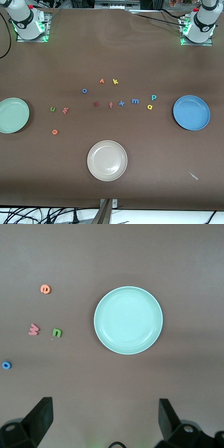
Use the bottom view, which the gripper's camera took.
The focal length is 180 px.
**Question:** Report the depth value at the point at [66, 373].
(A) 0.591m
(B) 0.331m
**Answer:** A

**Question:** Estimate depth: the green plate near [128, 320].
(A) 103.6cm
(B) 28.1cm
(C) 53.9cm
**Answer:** C

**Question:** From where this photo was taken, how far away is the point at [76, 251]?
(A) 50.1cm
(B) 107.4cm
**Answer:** A

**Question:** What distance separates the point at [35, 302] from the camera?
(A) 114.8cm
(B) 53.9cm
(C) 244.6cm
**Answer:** B

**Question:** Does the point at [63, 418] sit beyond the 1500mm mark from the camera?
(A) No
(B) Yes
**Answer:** A

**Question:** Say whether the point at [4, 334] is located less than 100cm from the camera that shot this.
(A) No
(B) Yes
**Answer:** B

